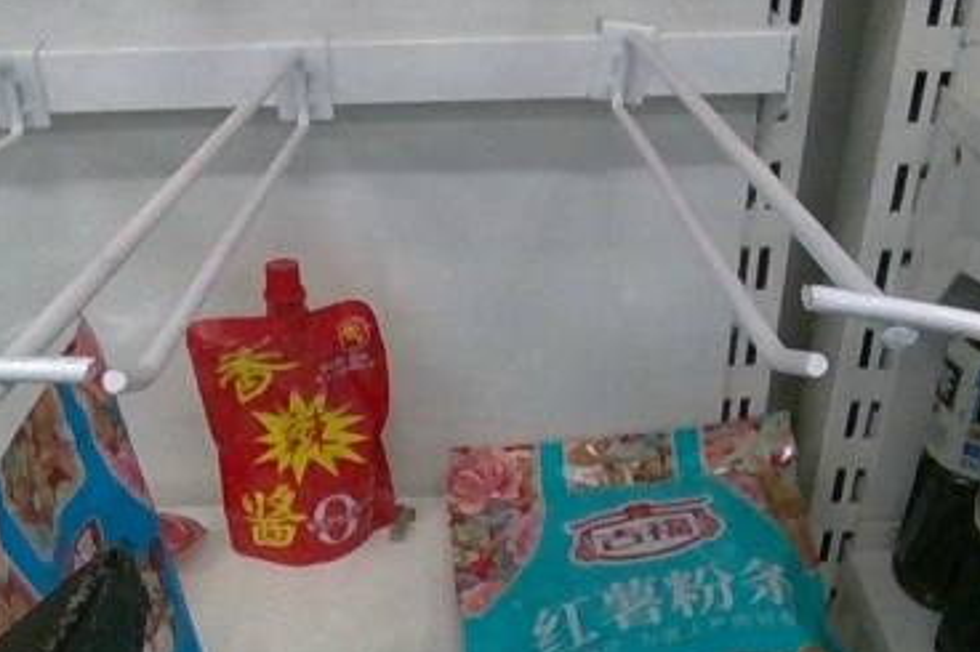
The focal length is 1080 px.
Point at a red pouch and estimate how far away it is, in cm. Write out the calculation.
Pixel: (288, 379)
Opposite edges: (212, 429), (386, 391)
Apparent span = √((386 - 212)² + (429 - 391)²) = 178 px
Real span ≈ 9.1 cm
Depth = focal length × real span / apparent span = 1080 × 9.1 / 178 = 55.2 cm
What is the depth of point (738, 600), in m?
0.49
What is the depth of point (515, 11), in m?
0.50
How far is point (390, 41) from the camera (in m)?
0.48
